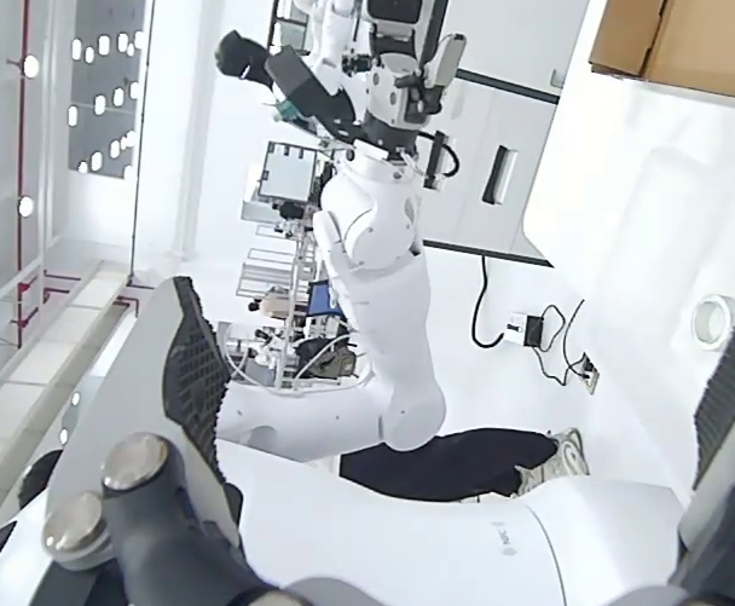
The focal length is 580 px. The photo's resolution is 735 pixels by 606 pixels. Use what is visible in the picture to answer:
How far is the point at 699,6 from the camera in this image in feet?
1.736

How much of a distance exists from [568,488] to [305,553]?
0.248 m

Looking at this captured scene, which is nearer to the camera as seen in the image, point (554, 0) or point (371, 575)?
point (371, 575)

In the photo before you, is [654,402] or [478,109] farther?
[478,109]

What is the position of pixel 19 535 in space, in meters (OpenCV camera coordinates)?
(-0.230, 0.154, 0.447)

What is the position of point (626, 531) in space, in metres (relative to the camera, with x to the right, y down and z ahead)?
(0.215, 0.200, 0.480)

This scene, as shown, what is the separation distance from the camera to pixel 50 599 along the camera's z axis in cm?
8.5

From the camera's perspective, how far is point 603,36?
608mm

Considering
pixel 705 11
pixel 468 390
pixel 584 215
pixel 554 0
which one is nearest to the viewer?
pixel 705 11

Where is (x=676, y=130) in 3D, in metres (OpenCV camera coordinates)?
(0.312, -0.179, 0.547)

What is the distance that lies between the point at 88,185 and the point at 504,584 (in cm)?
696.3

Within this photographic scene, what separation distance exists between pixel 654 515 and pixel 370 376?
39.8cm

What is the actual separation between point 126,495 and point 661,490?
585 millimetres

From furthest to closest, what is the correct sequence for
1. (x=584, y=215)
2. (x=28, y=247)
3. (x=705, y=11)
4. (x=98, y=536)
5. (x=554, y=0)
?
1. (x=28, y=247)
2. (x=554, y=0)
3. (x=584, y=215)
4. (x=705, y=11)
5. (x=98, y=536)

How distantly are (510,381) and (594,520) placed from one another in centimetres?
235.7

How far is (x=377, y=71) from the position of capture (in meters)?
0.542

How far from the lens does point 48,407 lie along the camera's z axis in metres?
6.328

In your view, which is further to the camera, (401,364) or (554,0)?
(554,0)

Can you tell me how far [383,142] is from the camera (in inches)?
21.90

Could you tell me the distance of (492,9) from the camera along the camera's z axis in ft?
3.255

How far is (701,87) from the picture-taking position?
1.689 feet

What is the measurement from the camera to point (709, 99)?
0.498 m

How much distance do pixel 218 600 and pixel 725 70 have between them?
0.595 meters
